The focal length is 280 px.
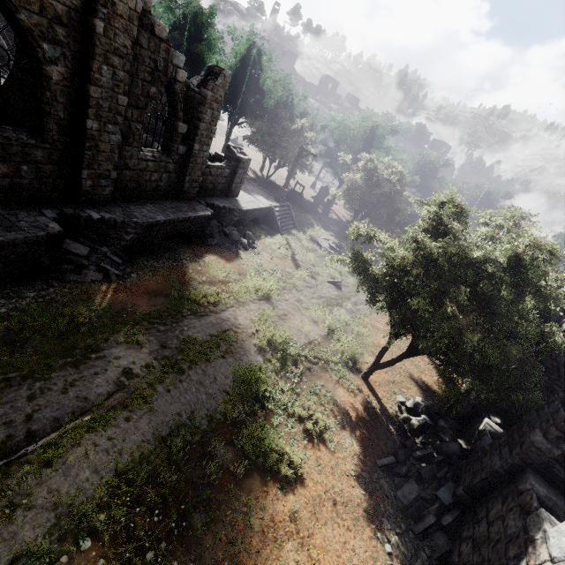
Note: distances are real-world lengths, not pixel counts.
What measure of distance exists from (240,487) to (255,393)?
8.07 feet

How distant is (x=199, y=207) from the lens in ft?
51.1

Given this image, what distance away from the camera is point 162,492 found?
220 inches

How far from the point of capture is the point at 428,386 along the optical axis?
1370cm

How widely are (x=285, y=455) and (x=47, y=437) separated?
5.20 m

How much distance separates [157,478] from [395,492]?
6464 millimetres

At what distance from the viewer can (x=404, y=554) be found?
6.72 m

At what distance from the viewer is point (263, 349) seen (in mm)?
10406

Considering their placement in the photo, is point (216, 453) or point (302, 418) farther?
point (302, 418)

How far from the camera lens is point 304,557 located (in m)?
5.78

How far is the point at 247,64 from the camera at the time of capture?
31.5 m

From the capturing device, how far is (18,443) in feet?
17.3

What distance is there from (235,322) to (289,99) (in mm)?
33584

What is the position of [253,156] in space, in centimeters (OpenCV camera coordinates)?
(-476, -2089, 4691)

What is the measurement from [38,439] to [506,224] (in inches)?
630

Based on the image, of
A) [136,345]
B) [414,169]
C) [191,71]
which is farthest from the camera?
[414,169]

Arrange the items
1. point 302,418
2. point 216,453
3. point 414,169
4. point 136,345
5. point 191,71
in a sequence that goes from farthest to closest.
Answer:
point 414,169
point 191,71
point 302,418
point 136,345
point 216,453

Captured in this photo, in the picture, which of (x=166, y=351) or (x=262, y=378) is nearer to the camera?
(x=166, y=351)

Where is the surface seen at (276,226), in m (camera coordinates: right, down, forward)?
(-0.45, -4.44, 22.39)

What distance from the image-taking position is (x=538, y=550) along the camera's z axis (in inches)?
200

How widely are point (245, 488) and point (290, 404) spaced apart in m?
2.92

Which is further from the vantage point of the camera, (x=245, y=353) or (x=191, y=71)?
(x=191, y=71)

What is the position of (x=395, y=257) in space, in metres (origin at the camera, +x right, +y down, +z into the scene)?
(3.44, -0.76, 8.58)
